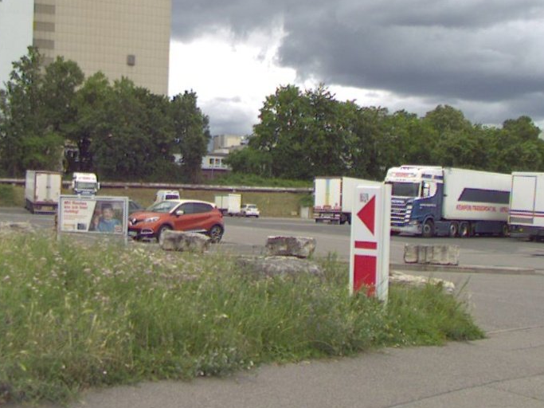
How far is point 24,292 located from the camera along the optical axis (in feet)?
18.7

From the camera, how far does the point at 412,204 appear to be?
1798 inches

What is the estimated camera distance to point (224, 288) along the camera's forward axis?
7421 mm

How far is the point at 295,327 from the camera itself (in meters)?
7.10

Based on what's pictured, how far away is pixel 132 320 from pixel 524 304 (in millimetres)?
8569

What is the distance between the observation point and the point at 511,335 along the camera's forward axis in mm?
9446

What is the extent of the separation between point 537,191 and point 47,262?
46.0 meters

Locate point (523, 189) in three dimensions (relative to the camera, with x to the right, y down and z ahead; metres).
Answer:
(14.72, -0.85, 50.27)

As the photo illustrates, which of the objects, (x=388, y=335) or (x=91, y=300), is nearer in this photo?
(x=91, y=300)

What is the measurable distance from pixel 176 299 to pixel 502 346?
376 centimetres

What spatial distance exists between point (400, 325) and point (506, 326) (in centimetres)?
279

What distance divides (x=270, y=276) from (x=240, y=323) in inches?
48.2

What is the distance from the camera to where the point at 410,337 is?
26.4 feet

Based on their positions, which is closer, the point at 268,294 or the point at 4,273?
the point at 4,273

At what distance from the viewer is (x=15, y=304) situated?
19.1ft

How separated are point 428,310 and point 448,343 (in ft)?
2.31

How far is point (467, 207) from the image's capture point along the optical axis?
4916 centimetres

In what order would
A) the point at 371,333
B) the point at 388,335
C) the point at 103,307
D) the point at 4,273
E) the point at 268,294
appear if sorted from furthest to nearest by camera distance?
the point at 388,335 → the point at 371,333 → the point at 268,294 → the point at 4,273 → the point at 103,307

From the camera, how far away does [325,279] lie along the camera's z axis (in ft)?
28.6

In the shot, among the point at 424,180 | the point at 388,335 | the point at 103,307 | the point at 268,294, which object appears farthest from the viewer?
the point at 424,180

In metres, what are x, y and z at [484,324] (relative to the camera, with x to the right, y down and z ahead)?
(2.40, 1.34, 9.61)

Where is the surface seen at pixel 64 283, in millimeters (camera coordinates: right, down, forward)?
(-1891, 695, 7022)

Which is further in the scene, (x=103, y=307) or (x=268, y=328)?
(x=268, y=328)
